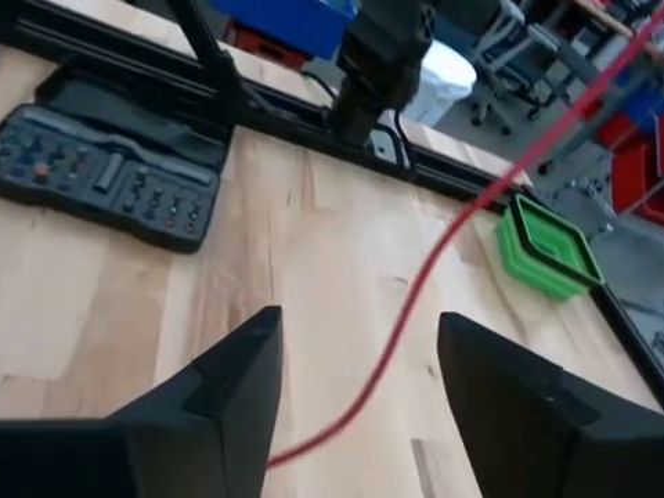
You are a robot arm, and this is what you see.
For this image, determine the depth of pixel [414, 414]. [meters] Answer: Depth: 0.332 m.
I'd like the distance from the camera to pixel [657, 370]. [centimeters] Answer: Estimated at 51.6 cm.
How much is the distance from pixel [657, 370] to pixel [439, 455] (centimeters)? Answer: I'd say 35.8 cm.
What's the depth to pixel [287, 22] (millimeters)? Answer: I'd estimate 1745 mm.
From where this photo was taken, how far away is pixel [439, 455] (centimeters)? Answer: Looks like 31.7 cm.
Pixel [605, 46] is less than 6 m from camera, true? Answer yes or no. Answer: Yes.
